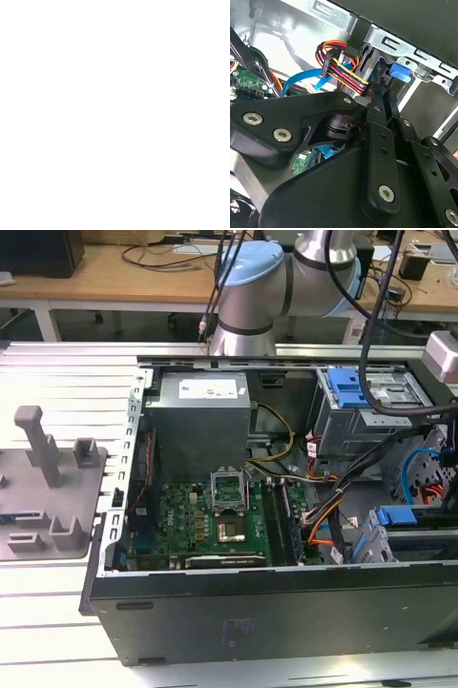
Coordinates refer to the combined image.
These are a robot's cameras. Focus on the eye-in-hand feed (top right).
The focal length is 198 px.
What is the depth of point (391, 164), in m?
0.076
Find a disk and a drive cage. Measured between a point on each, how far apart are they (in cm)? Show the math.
Disk: pixel (399, 72), depth ≈ 15.0 cm
Drive cage: pixel (427, 59), depth ≈ 13.9 cm
Difference across the image ≈ 1.9 cm
Depth difference = 15.0 − 13.9 = 1.1 cm
Distance = √(difference across the image² + depth difference²) = √(1.9² + 1.1²) = 2.2 cm
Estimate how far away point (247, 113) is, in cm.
7.1
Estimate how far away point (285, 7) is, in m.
0.261
